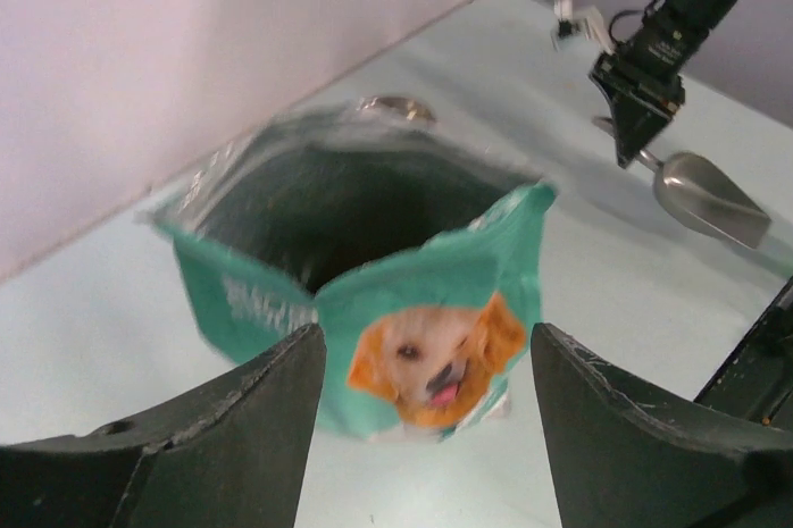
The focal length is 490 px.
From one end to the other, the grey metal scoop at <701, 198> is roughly 6.0 in.
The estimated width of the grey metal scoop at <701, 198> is 3.0 in.
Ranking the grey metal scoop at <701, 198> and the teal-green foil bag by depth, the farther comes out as the grey metal scoop.
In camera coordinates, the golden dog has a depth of 11.0 in.
